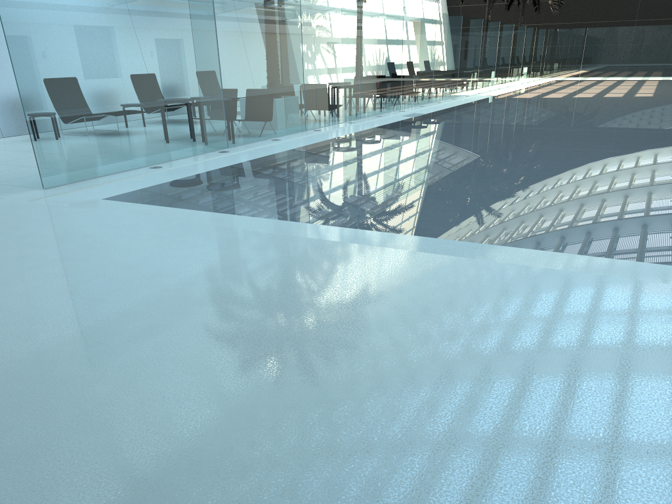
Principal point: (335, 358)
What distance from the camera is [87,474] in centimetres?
227

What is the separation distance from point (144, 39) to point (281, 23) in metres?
3.82

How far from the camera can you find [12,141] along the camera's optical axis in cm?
1210

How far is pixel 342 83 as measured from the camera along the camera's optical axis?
13739 millimetres

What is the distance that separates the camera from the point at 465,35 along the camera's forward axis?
69.1 feet

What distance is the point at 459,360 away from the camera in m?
3.06

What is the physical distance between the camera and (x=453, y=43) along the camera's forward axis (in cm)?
2005

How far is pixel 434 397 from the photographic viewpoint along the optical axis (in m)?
2.73

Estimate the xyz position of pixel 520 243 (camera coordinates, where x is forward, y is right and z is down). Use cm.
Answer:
(505, 163, -101)

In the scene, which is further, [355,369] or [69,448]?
[355,369]

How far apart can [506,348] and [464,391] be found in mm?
556

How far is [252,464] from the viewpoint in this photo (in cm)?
231

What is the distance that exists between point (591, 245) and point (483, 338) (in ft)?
7.62

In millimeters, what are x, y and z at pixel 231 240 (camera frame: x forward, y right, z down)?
(5166, -945, -1065)

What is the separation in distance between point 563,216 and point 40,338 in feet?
16.3

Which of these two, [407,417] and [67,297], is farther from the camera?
[67,297]

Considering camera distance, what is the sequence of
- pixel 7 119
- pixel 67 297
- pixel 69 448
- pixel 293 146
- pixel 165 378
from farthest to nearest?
pixel 7 119
pixel 293 146
pixel 67 297
pixel 165 378
pixel 69 448

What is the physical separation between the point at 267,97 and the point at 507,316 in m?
9.39

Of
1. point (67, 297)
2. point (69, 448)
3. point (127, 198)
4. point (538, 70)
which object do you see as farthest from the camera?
point (538, 70)

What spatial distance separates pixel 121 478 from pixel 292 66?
11496 mm

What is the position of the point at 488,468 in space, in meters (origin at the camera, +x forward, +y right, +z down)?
(2.25, 0.60, 0.43)

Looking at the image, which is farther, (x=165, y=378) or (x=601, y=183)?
(x=601, y=183)

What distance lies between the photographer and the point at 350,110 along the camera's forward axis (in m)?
14.3
